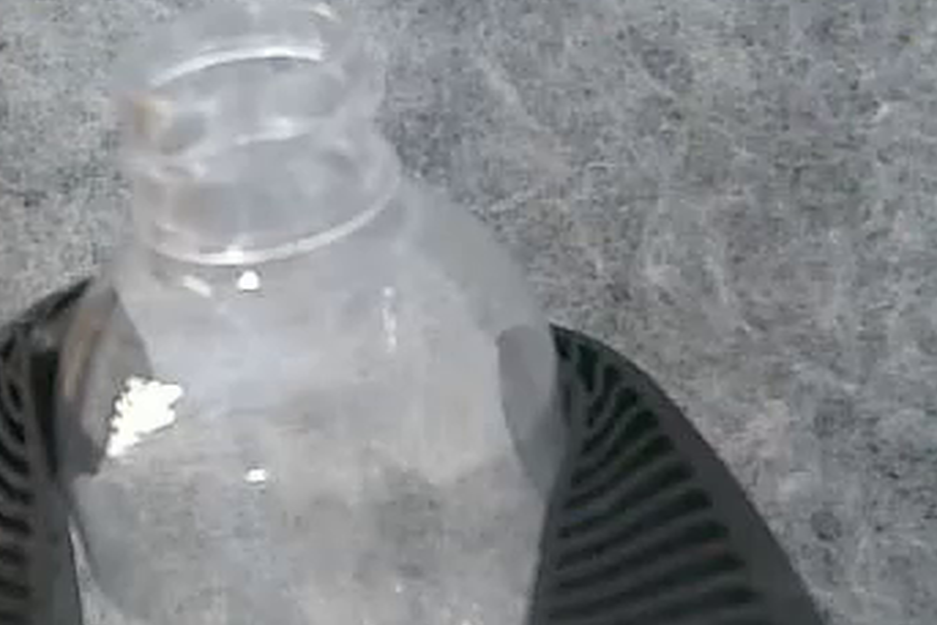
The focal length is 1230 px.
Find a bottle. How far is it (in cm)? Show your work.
Pixel: (312, 432)
Edge pixels: (58, 393), (555, 393)
Size in pixels = 555 - 58 = 497 px
True size ≈ 4.7 cm
Distance = focal length × true size / size in pixels = 1230 × 4.7 / 497 = 11.6 cm
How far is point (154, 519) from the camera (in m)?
0.116
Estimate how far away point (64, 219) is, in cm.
20.4
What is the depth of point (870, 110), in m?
0.187
